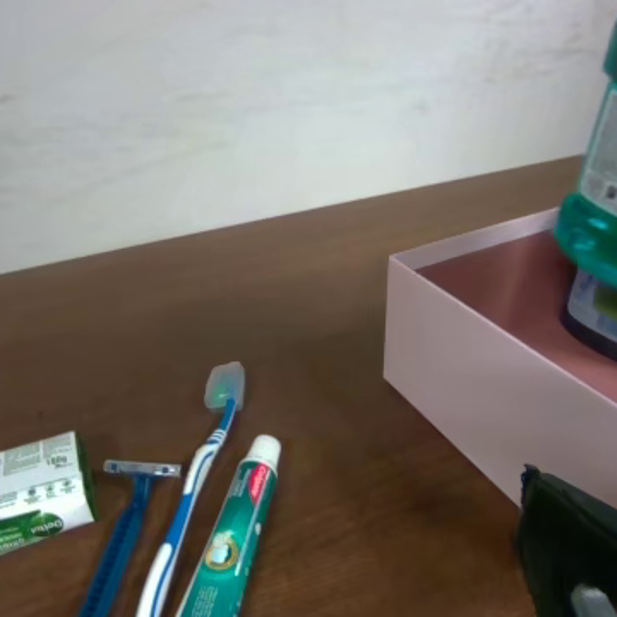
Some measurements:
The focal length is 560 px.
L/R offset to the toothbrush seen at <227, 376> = 1.7 centimeters left
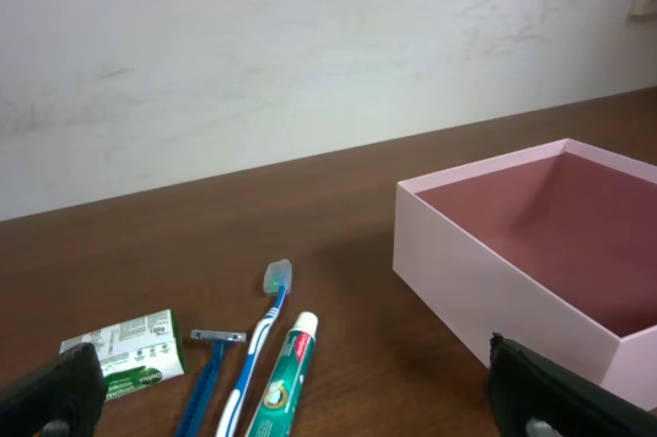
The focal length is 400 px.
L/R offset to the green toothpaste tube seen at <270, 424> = 1.6 centimeters left
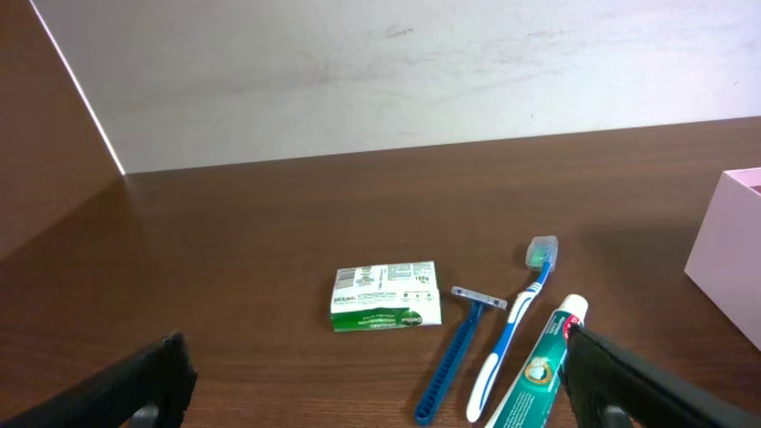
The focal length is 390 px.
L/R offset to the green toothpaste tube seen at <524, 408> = 8.6 centimeters right
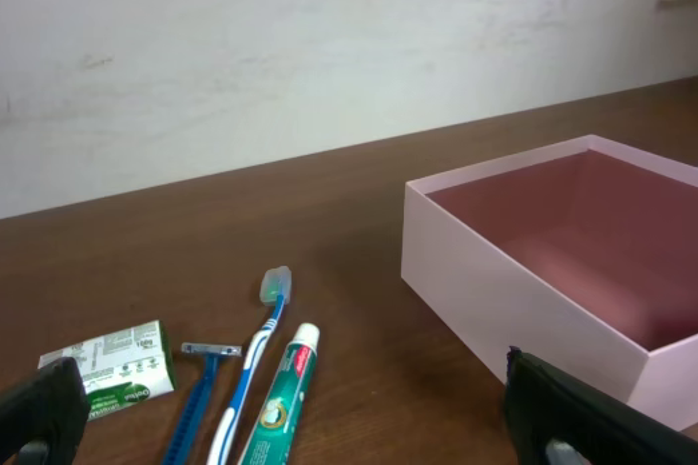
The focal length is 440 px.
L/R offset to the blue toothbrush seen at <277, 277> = 1.7 centimeters left
